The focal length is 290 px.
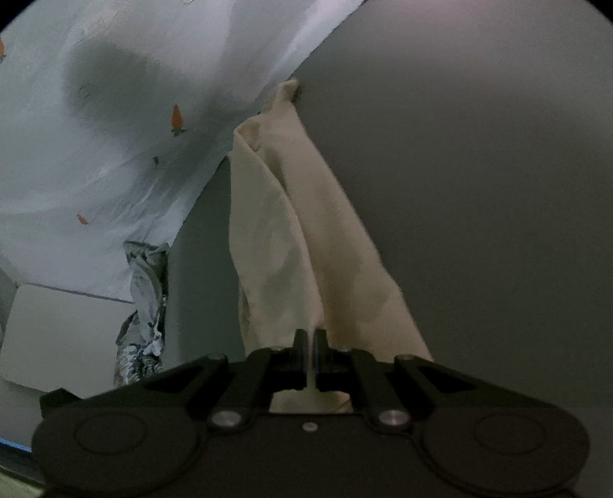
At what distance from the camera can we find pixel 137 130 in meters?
0.466

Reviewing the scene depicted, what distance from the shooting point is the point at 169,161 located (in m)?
0.557

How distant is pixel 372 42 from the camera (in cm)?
28.1

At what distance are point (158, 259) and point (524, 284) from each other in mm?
852

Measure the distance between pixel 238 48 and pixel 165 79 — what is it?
149 millimetres

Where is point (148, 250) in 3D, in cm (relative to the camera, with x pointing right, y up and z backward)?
(-49.3, 4.3, -75.8)

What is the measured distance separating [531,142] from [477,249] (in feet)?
0.269

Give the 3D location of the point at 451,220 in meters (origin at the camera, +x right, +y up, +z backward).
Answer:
(0.090, 0.028, -0.168)

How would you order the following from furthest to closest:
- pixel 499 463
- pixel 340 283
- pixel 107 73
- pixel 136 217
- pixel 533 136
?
pixel 136 217, pixel 107 73, pixel 340 283, pixel 533 136, pixel 499 463

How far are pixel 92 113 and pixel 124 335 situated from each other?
0.588 metres

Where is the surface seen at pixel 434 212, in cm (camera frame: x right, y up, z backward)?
(8.3, 3.5, -17.9)

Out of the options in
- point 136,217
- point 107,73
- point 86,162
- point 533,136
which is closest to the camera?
point 533,136

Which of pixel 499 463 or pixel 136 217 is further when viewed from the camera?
pixel 136 217

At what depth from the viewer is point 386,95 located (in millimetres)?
239

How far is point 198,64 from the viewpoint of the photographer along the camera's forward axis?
40.2 cm

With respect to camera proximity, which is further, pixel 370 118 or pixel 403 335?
pixel 370 118

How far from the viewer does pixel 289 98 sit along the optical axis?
1.261 feet

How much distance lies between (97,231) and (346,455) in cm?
87.5

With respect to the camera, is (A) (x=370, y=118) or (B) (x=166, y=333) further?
(B) (x=166, y=333)

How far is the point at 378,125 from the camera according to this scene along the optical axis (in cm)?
23.8

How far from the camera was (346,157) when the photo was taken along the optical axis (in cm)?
26.2

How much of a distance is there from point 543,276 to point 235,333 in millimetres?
335

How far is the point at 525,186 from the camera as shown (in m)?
0.129
